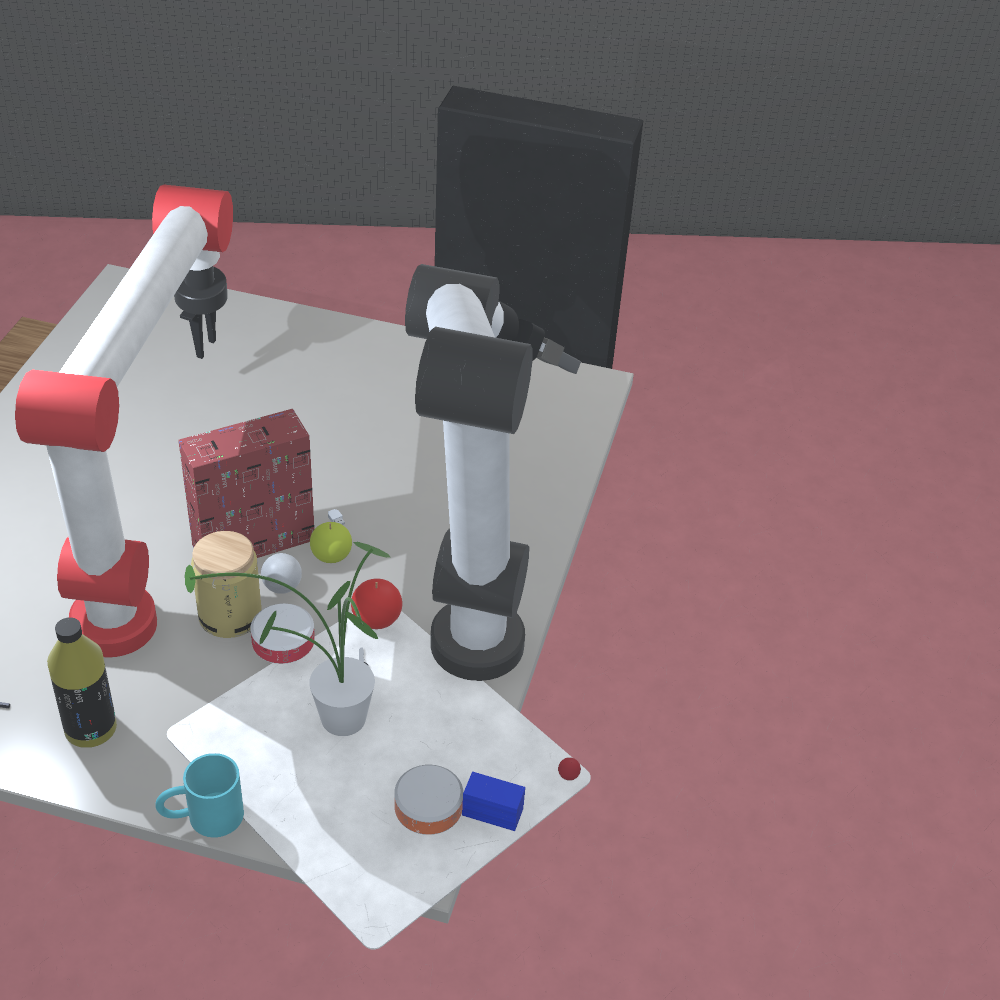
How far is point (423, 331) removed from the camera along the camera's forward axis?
2009 mm

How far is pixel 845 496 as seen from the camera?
349.7cm

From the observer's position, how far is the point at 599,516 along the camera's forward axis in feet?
11.184

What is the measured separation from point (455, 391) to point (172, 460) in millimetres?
860

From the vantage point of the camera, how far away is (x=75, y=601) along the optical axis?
2040 millimetres

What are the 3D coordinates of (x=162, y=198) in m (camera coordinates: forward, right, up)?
(2.130, -0.479, 0.428)

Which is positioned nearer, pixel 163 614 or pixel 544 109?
pixel 163 614

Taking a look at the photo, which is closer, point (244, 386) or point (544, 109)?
point (244, 386)

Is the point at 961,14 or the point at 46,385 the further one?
the point at 961,14

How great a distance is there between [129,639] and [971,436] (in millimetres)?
2377

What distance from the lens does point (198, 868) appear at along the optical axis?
2.697m

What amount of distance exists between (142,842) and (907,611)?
5.441 feet

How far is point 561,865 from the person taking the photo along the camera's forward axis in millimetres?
2737

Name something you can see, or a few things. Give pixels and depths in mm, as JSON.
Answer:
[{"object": "can", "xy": [280, 641], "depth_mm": 2001}]

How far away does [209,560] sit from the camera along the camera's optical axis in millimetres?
1975

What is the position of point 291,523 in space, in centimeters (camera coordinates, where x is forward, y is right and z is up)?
(214.8, -29.9, -3.4)

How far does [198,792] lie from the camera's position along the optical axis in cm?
184.0

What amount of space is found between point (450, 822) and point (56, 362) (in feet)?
3.642
